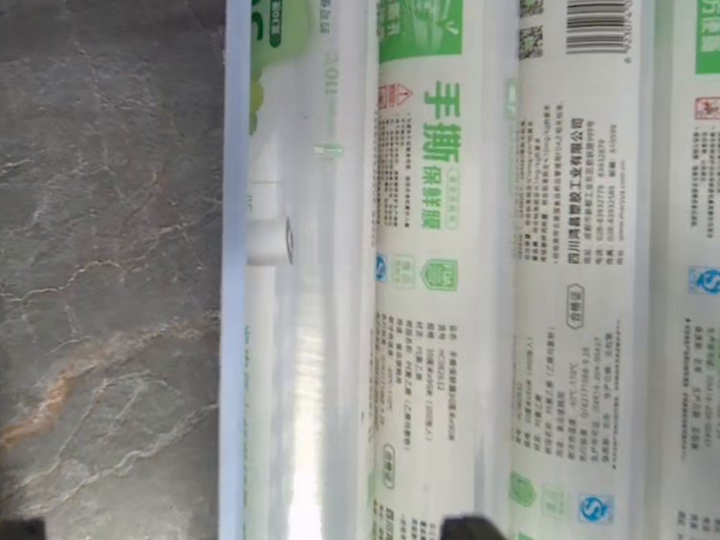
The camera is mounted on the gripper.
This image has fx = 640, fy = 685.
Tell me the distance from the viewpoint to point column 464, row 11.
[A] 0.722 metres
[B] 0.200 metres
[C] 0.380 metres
[B]
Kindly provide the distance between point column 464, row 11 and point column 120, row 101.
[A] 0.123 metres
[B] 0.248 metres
[A]
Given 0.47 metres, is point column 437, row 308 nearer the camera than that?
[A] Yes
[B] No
[A]
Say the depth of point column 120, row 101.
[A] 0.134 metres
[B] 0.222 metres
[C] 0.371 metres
[B]
